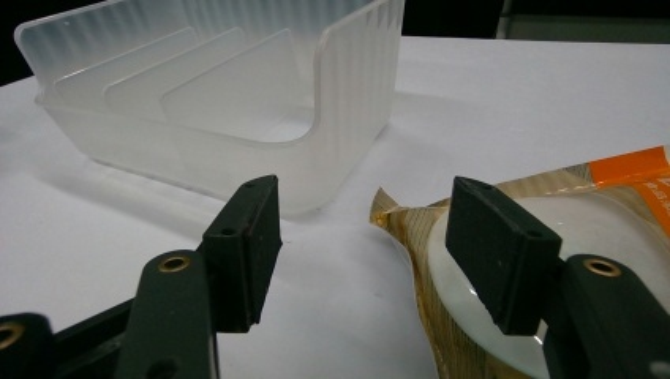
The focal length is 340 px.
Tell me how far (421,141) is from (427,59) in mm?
159

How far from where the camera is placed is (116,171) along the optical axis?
246 mm

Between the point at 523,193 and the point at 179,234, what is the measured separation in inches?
6.94

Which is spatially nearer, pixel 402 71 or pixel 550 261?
pixel 550 261

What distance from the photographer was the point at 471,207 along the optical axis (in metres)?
0.088

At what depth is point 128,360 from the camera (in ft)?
0.153

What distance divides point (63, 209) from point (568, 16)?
5.473ft

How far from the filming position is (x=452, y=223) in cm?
9.8

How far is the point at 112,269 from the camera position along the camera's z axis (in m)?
0.176

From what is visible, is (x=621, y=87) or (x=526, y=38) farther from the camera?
(x=526, y=38)

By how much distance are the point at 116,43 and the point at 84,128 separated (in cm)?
9.6

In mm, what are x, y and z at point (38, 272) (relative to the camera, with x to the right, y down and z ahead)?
(-156, 44, 179)

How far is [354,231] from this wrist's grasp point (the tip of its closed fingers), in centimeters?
6.9

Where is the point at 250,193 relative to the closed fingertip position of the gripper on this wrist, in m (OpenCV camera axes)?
(-0.030, -0.005, -0.024)

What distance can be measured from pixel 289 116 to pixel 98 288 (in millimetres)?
175

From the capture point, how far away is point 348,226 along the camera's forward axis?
0.182 m

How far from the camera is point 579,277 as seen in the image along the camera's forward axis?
0.063 m

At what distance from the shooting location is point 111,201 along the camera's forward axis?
220 mm

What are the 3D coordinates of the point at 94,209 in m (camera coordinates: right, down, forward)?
(-0.153, 0.013, 0.216)

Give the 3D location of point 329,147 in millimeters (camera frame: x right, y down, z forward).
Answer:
(-2, -21, 171)

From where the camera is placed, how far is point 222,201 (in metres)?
0.207

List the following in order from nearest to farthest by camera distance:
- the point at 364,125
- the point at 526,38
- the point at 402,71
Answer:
1. the point at 364,125
2. the point at 402,71
3. the point at 526,38

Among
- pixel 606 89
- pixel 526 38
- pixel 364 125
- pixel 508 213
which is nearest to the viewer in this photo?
pixel 508 213

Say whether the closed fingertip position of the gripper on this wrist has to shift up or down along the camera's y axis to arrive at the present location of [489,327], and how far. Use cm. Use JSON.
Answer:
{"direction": "down", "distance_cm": 3.5}

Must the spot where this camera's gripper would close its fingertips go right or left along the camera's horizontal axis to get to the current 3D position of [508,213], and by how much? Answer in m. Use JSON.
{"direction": "right", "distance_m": 0.030}
